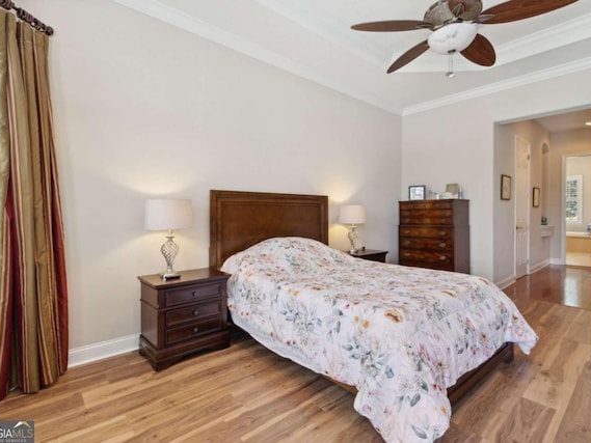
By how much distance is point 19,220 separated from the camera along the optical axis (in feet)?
6.50

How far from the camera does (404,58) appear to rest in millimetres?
2690

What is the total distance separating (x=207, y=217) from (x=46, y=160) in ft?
4.18

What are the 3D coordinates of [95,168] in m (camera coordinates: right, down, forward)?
(-1.53, -0.40, 2.49)

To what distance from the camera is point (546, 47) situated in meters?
3.31

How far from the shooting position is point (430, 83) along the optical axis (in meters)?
4.20

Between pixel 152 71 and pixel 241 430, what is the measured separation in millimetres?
2737

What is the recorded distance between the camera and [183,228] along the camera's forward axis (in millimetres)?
2666

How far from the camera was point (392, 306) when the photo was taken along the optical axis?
5.73 feet

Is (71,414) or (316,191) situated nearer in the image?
(71,414)

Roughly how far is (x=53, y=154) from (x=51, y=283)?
86cm

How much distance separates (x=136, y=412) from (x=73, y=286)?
1111 millimetres

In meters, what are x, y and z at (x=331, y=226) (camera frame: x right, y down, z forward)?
(0.47, 0.07, 4.19)

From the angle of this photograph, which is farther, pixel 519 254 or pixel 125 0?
pixel 519 254

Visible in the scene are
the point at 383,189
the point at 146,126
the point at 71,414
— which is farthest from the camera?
the point at 383,189

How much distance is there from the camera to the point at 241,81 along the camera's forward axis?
10.8 ft

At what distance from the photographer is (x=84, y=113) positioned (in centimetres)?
244

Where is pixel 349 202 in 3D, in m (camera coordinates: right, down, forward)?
(0.74, -0.26, 4.44)

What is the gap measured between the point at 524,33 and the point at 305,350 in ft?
12.2

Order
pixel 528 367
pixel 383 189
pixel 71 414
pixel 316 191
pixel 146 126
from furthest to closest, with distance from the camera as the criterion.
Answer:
pixel 383 189 > pixel 316 191 > pixel 146 126 > pixel 528 367 > pixel 71 414

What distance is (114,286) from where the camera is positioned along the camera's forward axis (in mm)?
2594

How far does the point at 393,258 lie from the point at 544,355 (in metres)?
2.72

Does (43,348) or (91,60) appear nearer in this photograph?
(43,348)
